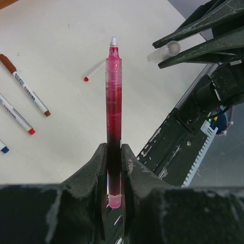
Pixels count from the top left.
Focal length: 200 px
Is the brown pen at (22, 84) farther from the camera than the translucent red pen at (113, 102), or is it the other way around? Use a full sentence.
Of the brown pen at (22, 84) and the translucent red pen at (113, 102), the more remote from the camera is the brown pen.

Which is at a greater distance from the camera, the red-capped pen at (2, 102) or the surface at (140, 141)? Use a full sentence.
Between the red-capped pen at (2, 102) and the surface at (140, 141), the one lying at greater depth is the surface at (140, 141).

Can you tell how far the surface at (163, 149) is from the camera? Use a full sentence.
The surface at (163, 149) appears at a camera distance of 17.1 in.

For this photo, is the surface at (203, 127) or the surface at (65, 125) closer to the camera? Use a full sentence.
Comparing how far the surface at (203, 127) and the surface at (65, 125) are from the camera, the nearer is the surface at (65, 125).

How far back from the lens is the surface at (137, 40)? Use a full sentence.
The picture puts the surface at (137, 40) at a depth of 20.3 in.

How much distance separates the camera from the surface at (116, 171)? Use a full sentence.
The distance between the lens and the surface at (116, 171) is 5.3 in.

